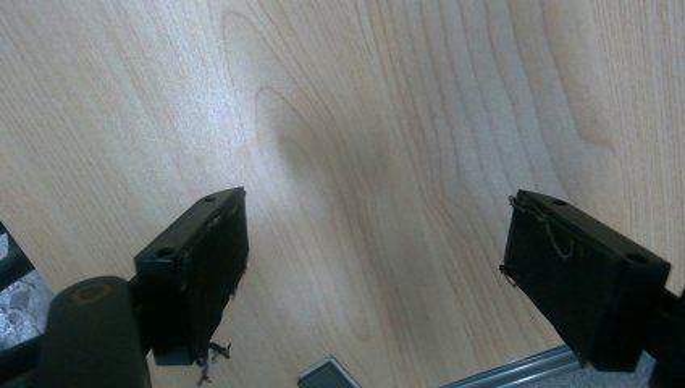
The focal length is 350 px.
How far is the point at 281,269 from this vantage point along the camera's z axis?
0.525ft

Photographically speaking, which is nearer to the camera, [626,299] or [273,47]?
[626,299]

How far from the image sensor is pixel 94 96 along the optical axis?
136 millimetres

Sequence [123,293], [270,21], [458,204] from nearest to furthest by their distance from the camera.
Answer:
[123,293] → [270,21] → [458,204]

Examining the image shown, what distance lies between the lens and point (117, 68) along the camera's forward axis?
134 mm

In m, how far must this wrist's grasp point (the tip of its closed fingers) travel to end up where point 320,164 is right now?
0.04

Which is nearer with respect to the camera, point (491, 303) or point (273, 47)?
point (273, 47)

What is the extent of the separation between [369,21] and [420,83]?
31 millimetres

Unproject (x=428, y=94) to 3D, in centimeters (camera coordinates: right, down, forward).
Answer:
(3.5, -4.0, 14.1)

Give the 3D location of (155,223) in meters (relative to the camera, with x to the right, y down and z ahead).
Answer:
(-0.080, 0.013, 0.151)

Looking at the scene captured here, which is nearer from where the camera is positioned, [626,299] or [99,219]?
[626,299]

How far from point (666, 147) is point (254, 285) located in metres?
0.19

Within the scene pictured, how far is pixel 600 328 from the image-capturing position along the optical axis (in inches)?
2.68

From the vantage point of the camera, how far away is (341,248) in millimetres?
158

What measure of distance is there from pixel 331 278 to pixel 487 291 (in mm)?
75

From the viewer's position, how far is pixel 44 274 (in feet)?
0.51

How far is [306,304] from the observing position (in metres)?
0.17

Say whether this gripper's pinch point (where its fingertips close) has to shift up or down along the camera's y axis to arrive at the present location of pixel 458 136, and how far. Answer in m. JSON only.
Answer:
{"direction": "up", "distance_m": 0.030}

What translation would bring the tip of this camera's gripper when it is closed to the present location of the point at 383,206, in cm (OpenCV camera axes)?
(0.9, -0.1, 4.1)

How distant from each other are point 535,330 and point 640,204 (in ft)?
0.25

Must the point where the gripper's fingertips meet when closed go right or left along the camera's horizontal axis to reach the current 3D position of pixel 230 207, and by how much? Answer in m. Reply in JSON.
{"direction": "left", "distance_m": 0.038}

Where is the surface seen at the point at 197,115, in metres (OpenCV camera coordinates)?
(-0.057, -0.031, 0.140)

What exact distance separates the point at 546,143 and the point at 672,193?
0.07 meters

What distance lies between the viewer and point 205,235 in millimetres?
76

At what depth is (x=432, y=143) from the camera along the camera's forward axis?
147 millimetres

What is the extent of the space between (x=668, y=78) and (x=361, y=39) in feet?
0.42

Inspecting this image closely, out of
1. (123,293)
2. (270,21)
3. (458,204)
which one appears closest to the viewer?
(123,293)
